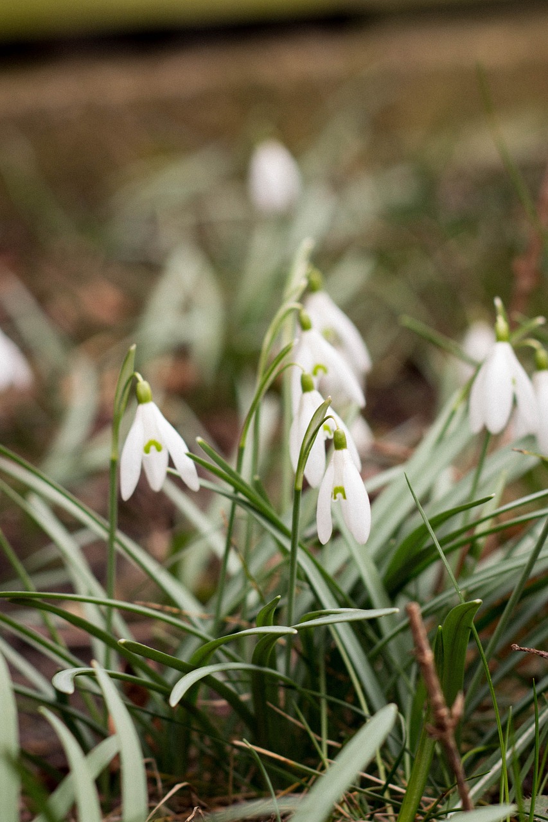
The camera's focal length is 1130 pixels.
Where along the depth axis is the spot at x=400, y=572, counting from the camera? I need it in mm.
about 321 mm

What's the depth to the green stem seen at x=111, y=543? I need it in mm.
about 303 mm

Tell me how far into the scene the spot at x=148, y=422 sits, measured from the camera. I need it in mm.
about 286 mm

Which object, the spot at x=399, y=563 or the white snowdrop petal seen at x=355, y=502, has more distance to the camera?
the spot at x=399, y=563

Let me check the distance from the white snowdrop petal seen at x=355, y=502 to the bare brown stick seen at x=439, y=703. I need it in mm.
about 54 mm

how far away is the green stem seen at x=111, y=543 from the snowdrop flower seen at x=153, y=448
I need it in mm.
about 32 mm

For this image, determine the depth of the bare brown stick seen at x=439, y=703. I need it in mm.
about 243 mm

